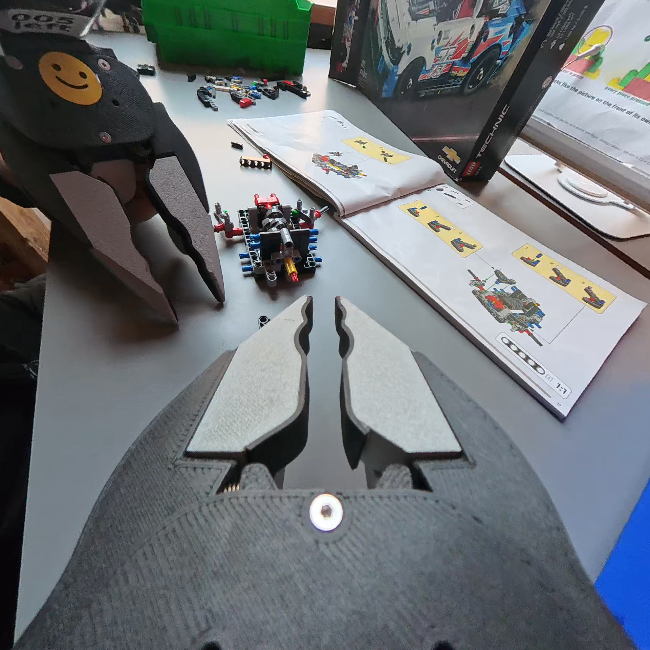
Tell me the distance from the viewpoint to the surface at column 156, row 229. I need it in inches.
~10.0 inches

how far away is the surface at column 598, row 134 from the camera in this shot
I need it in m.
~0.327 meters

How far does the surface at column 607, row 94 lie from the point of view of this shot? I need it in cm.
~32.3 centimeters

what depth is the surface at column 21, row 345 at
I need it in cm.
~22.1 centimeters

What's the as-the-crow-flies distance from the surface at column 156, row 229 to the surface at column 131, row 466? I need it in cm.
~25.5 centimeters

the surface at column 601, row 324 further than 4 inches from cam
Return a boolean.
True

